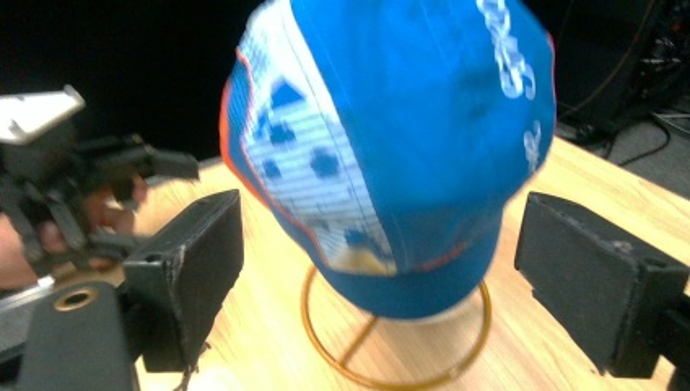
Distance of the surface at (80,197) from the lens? 27.3 cm
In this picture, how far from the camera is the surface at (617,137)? 147.4 cm
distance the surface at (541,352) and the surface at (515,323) 2.6 cm
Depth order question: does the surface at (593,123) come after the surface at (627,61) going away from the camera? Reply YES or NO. YES
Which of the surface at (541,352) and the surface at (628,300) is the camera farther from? the surface at (541,352)
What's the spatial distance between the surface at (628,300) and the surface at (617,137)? 180.7 cm
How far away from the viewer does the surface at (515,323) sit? 28.0 cm
